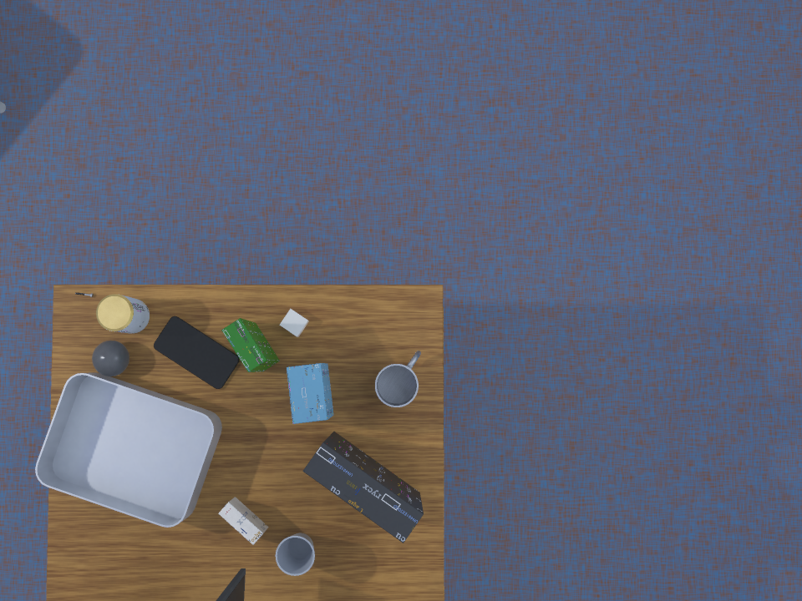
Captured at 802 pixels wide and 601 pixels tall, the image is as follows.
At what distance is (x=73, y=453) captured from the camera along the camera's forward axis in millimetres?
1841

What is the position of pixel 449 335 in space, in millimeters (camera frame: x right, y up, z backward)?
(126, -92, -2549)

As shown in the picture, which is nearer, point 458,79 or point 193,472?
point 193,472

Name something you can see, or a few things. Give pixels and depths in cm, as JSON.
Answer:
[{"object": "box", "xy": [366, 486], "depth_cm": 156.9}, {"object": "ball", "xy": [110, 358], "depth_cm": 179.1}]

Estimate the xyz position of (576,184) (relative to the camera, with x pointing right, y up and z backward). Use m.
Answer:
(0.458, 0.301, -2.576)

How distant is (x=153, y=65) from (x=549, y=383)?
1.32m

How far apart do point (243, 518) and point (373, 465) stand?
0.25 metres

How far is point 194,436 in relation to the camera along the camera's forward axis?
1844 millimetres

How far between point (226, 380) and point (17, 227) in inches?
40.88

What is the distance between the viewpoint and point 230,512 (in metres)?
1.76

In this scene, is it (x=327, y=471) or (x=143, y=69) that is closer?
(x=327, y=471)

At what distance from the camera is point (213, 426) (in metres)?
1.77

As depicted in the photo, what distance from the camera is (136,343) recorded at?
185.9cm

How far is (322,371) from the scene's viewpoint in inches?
67.43

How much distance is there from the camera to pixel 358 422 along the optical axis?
1.85 metres

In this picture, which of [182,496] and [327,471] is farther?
[182,496]

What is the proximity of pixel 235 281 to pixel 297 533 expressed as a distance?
3.003 ft

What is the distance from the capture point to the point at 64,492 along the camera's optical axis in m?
1.76
